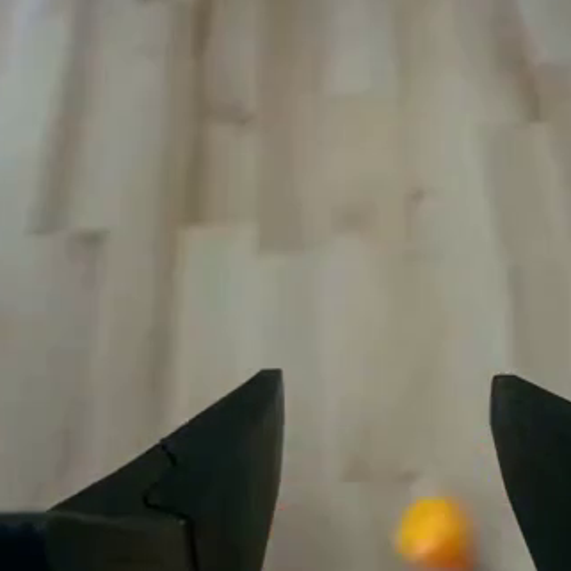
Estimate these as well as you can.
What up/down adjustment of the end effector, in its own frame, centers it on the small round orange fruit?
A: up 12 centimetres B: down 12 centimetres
B
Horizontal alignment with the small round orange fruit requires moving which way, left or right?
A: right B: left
A
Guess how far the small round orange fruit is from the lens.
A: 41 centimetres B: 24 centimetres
B
